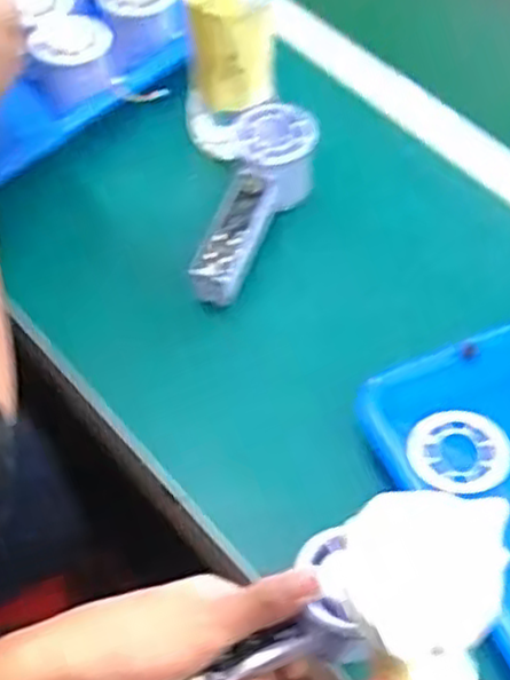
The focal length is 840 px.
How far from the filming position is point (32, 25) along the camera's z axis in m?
0.662

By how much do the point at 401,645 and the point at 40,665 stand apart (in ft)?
0.555

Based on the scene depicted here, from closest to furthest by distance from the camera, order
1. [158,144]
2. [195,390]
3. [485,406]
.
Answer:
[485,406], [195,390], [158,144]

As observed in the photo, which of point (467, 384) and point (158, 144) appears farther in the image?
point (158, 144)

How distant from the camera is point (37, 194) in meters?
0.652

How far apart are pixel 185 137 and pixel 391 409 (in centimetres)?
28.0

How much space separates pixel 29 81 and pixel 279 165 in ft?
0.627

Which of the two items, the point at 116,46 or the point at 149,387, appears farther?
the point at 116,46

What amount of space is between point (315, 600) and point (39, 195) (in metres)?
0.393

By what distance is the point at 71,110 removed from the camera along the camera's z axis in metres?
0.665

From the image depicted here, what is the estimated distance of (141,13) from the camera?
69.7 centimetres

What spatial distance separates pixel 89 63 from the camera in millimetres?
661

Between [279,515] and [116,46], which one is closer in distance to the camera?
[279,515]

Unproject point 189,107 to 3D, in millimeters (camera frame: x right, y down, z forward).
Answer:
(-49, -174, 666)

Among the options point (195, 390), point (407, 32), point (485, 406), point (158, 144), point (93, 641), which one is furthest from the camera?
point (407, 32)

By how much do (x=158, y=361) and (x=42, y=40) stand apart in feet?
0.861

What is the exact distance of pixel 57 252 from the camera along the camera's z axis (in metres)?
0.640

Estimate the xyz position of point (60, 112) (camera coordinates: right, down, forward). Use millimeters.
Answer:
(-145, -167, 657)

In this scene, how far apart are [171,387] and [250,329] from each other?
6.8 centimetres

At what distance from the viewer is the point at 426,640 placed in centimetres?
28.7

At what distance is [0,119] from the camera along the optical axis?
0.634 m

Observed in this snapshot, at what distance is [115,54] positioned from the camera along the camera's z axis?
0.678m

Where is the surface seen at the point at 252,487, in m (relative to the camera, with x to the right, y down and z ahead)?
(-0.002, 0.106, 0.593)
